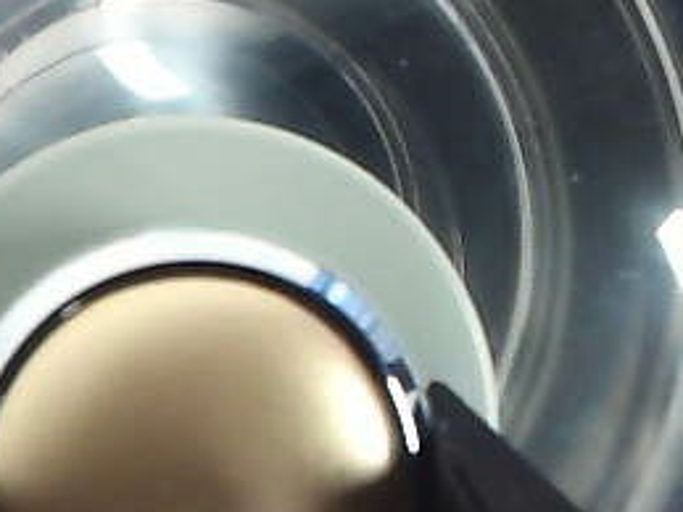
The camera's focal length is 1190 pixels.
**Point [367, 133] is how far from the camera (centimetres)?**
about 31.6 centimetres

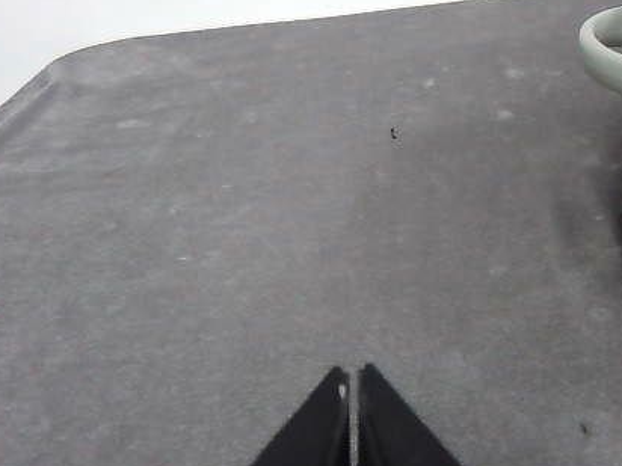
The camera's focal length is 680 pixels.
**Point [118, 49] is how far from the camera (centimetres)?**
about 75.3 centimetres

